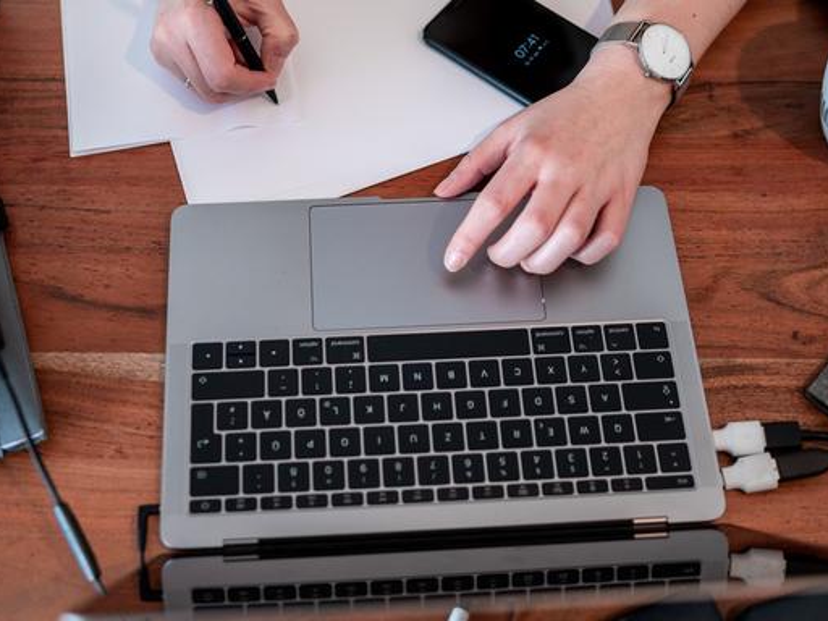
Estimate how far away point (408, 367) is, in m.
0.635
